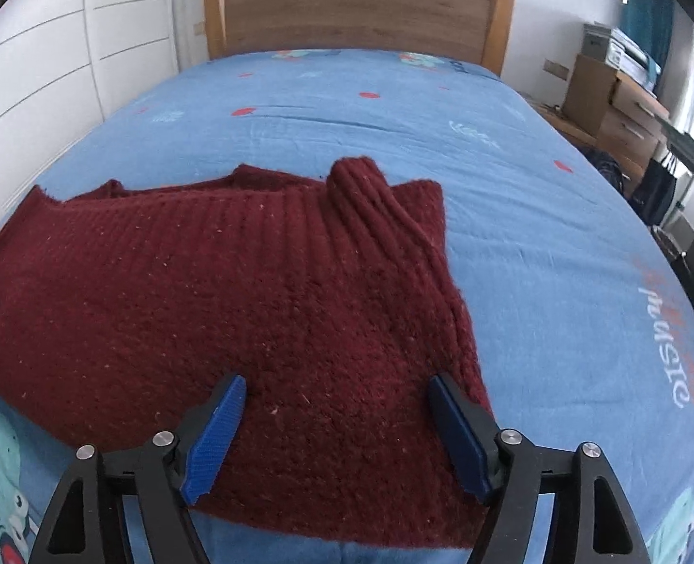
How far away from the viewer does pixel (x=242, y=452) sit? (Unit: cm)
About 9.1 centimetres.
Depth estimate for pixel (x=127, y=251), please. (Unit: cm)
About 16.0 centimetres.
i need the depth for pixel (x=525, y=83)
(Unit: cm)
About 117.0 centimetres.
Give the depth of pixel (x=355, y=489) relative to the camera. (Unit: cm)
About 8.5 centimetres.
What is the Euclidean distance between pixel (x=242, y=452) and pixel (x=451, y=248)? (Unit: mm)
About 199 millimetres.
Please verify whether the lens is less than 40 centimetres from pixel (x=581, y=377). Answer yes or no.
Yes.
